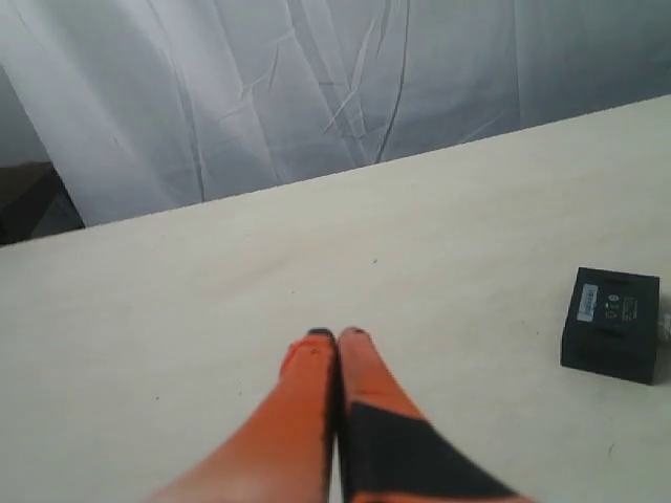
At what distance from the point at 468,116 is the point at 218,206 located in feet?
1.40

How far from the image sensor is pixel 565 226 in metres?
0.50

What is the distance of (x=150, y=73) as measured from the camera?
73.3 cm

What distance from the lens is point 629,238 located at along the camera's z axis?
461 millimetres

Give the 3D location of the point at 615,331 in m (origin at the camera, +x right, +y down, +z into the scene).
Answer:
(0.182, 0.067, 0.336)

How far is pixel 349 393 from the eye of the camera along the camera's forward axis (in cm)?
9.0

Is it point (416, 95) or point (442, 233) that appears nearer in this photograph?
point (442, 233)

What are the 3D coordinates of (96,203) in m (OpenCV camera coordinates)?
(-0.364, -0.038, 0.800)

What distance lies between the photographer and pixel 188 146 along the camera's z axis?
790mm

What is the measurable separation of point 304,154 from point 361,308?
0.43 metres

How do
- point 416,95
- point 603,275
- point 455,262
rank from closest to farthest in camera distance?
point 603,275 < point 455,262 < point 416,95

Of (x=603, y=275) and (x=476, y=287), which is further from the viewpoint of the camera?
(x=476, y=287)

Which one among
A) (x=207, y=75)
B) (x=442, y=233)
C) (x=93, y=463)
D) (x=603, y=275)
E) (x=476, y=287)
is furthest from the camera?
(x=207, y=75)

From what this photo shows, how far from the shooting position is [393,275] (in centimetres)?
47.9

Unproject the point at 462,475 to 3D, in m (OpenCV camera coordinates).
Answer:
(0.016, 0.031, 0.066)

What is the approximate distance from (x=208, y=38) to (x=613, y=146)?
547 mm

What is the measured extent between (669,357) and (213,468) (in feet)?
1.21

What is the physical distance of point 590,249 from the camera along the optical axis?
45.8 centimetres

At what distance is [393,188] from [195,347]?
0.31m

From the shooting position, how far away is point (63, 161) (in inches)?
30.02

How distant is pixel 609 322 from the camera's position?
343 millimetres

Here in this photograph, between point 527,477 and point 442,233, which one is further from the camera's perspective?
point 442,233

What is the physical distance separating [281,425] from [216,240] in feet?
1.77
